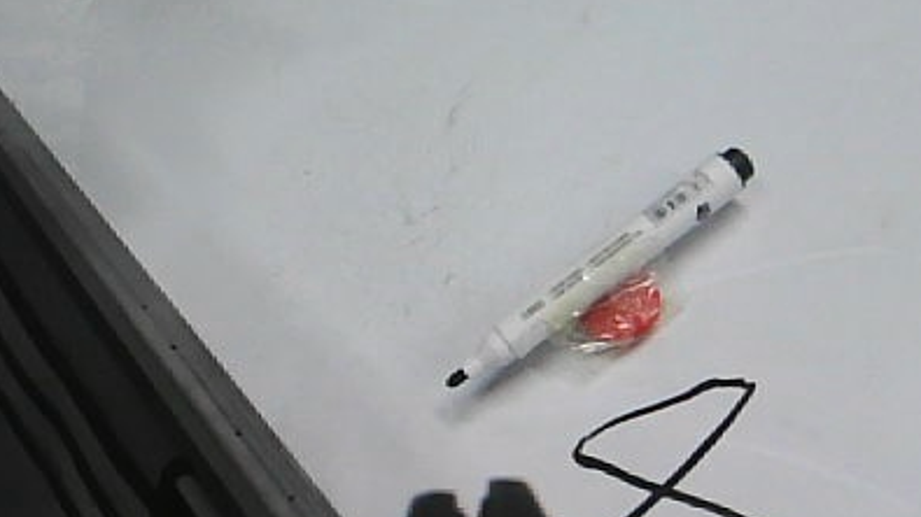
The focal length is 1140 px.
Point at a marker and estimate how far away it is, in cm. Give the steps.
Position in the image: (716, 180)
Edges: (453, 386), (747, 157)
Apparent size = √((747 − 453)² + (386 − 157)²) = 373 px
Real size ≈ 13.3 cm
Depth = focal length × real size / apparent size = 1140 × 13.3 / 373 = 40.6 cm
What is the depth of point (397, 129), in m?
0.508
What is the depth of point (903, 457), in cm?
33.9
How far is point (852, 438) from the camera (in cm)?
34.8
